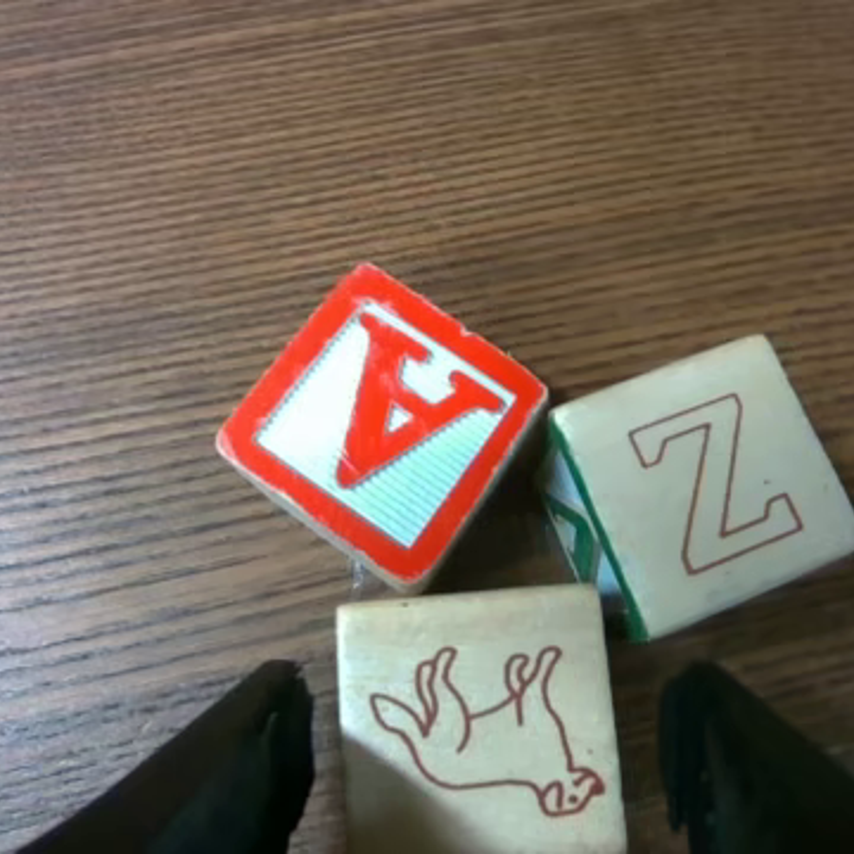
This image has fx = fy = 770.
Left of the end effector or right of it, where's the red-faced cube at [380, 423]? left
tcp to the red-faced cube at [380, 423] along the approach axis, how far 1.2 cm
